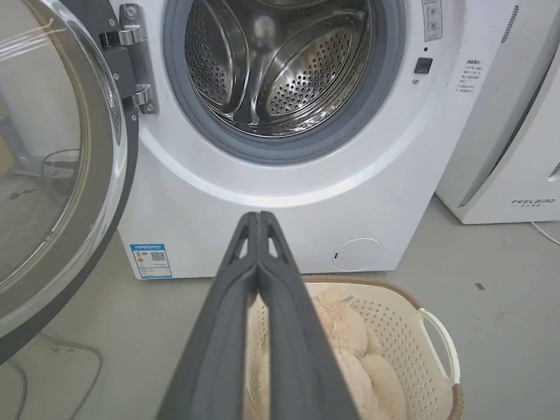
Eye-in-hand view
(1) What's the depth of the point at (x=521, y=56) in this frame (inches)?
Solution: About 25.8 inches.
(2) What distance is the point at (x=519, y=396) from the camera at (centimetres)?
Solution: About 53.3 centimetres.
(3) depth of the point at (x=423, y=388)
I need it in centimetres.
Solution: About 44.3 centimetres.
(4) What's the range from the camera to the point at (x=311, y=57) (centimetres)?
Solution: About 71.9 centimetres.
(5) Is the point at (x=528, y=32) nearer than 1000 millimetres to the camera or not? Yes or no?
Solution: Yes.
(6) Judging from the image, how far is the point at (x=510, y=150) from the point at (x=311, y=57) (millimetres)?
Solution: About 558 millimetres.
